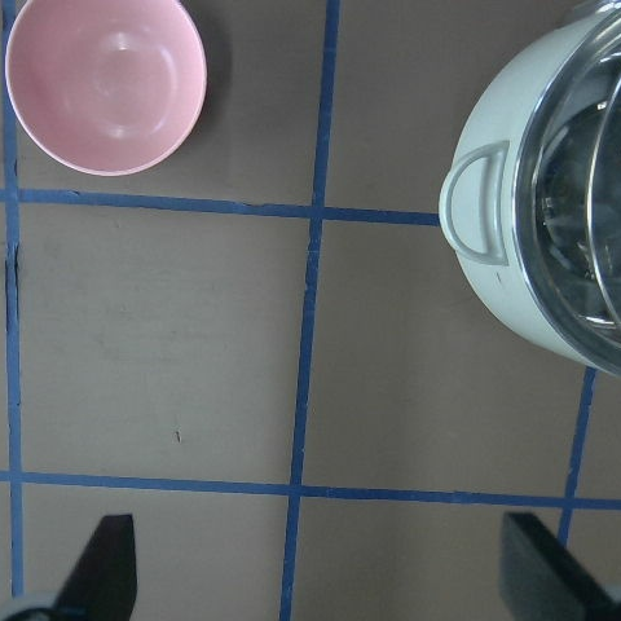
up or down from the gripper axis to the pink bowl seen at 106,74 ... up
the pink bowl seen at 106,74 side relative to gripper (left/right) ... left
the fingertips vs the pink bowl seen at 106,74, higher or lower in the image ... lower
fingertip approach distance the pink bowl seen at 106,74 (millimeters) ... 308
